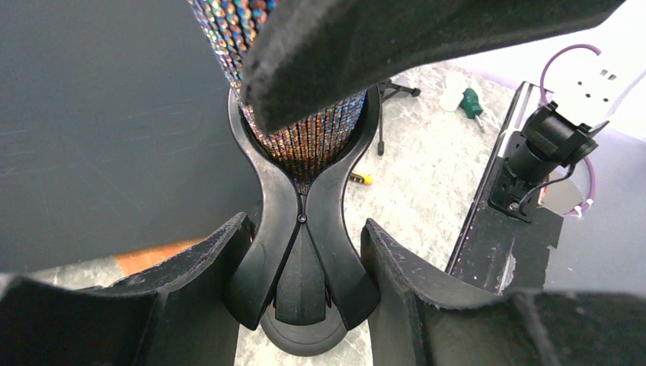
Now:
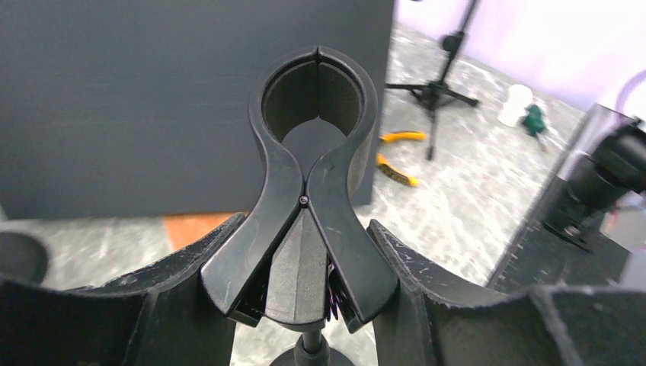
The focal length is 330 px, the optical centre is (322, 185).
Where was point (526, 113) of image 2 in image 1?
[463, 97]
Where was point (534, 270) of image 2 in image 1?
[486, 248]
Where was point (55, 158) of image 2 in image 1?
out of view
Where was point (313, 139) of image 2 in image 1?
hidden
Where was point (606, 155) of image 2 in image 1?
[533, 134]
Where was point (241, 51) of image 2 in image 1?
[175, 78]
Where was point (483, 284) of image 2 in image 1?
[443, 269]
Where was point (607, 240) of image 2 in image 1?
[543, 210]
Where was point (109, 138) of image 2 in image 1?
[39, 186]
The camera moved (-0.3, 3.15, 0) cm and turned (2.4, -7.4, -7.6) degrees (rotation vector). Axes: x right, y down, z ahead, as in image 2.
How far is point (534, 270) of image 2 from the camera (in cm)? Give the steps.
Same point in image 1: (486, 248)
Lens distortion: small
Without the rotation = (486, 248) rotated by (-2.4, 7.4, 7.6) degrees = (533, 294)
Shift in y = 294 - 270 = 24 px
Pixels from centre = 294 - 185 = 109 px
Depth = (focal length * move down - pixels from centre * move ahead) / shift = (330 * 3.15 - 109 * 0) / 24 = (1039.5 - 0) / 24 = 1039.5 / 24 = 43.3 cm
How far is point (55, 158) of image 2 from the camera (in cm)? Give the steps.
Same point in image 1: out of view, so can't triangulate
Depth by eye ≈ 35.2 cm
